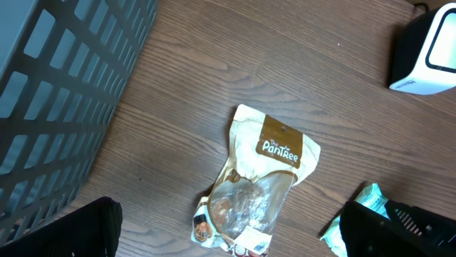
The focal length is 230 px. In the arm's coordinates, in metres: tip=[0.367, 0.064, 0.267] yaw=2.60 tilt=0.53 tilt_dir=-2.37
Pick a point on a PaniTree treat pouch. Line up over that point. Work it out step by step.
PaniTree treat pouch: at (274, 153)
Going straight down, the gripper lands at: (202, 159)
Error right in the picture ~ 0.100 m
Error up in the picture ~ 0.011 m
Picture right, in the arm's axes = (cos(yaw), sin(yaw)) = (cos(2.60), sin(2.60)) = (-0.857, 0.516)
Picture up, in the arm's axes = (-sin(yaw), cos(yaw)) = (-0.516, -0.857)
Move = error right * picture right + error up * picture up = 0.100 * (-0.857, 0.516) + 0.011 * (-0.516, -0.857) = (-0.091, 0.042) m
Target = tip + move = (0.367, 0.064) + (-0.091, 0.042) = (0.276, 0.106) m
Distance to move = sqrt((-0.091)**2 + 0.042**2) = 0.100 m
Lined up before the move (within 0.02 m)? 0.100 >= 0.02, so no
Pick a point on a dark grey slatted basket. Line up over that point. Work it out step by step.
Dark grey slatted basket: at (67, 63)
Going straight down, the gripper lands at: (202, 159)
Error right in the picture ~ -0.108 m
Error up in the picture ~ 0.084 m
Picture right, in the arm's axes = (cos(yaw), sin(yaw)) = (cos(2.60), sin(2.60)) = (-0.857, 0.516)
Picture up, in the arm's axes = (-sin(yaw), cos(yaw)) = (-0.516, -0.857)
Move = error right * picture right + error up * picture up = -0.108 * (-0.857, 0.516) + 0.084 * (-0.516, -0.857) = (0.049, -0.128) m
Target = tip + move = (0.367, 0.064) + (0.049, -0.128) = (0.416, -0.064) m
Distance to move = sqrt(0.049**2 + (-0.128)**2) = 0.137 m
Lined up before the move (within 0.02 m)? 0.137 >= 0.02, so no
